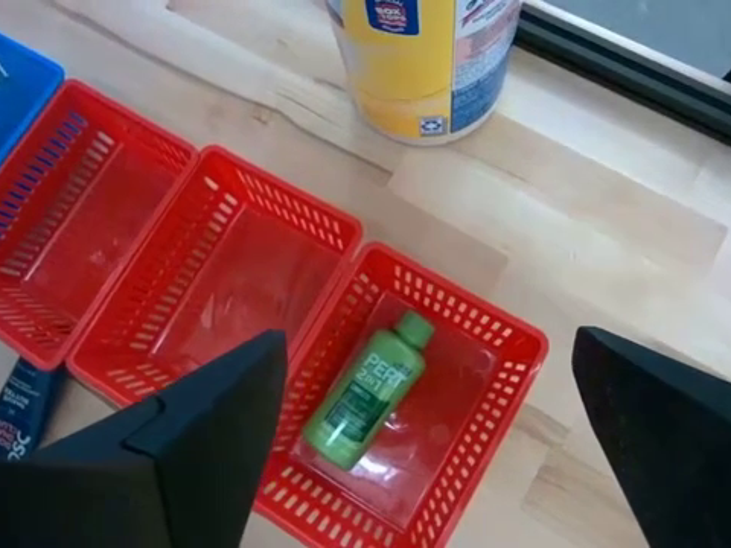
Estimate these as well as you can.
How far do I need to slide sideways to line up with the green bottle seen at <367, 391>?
26 mm to the left
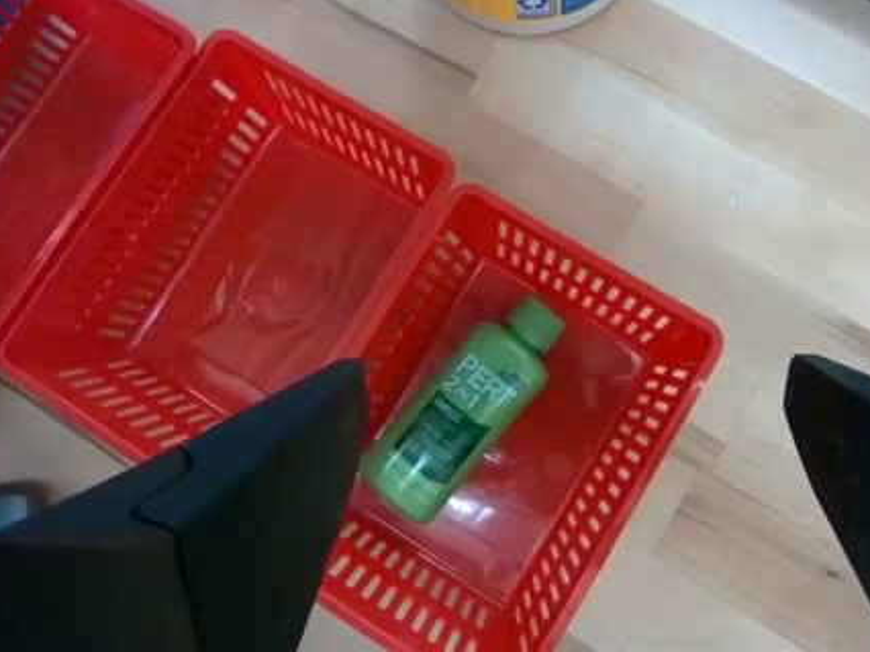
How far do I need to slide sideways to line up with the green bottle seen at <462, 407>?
37 mm to the left
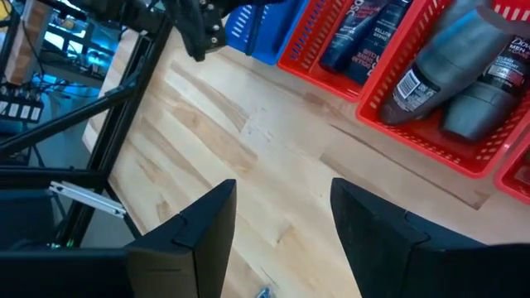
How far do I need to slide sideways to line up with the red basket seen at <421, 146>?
121 mm to the right
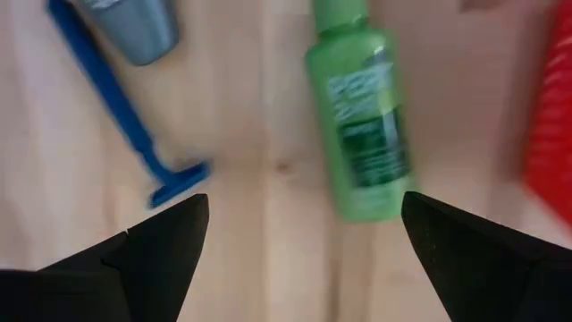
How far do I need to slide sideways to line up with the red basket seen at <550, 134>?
101 mm to the right
